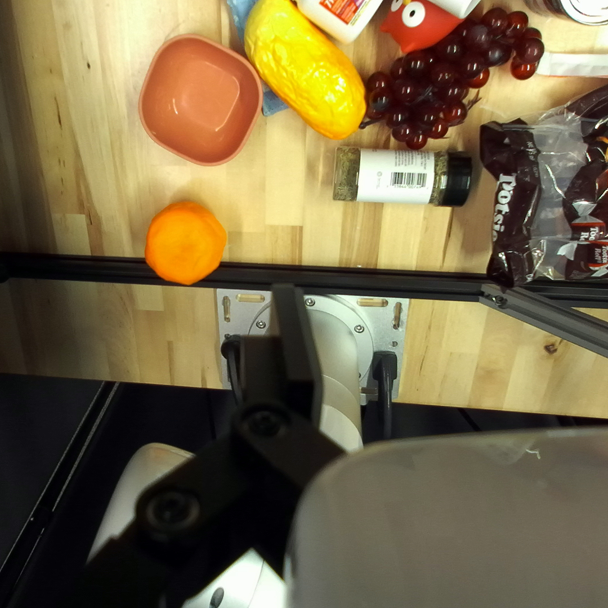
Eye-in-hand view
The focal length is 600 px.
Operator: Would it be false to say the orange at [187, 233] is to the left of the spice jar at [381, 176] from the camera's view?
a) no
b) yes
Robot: a
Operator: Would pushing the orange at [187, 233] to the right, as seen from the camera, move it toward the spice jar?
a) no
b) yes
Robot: b
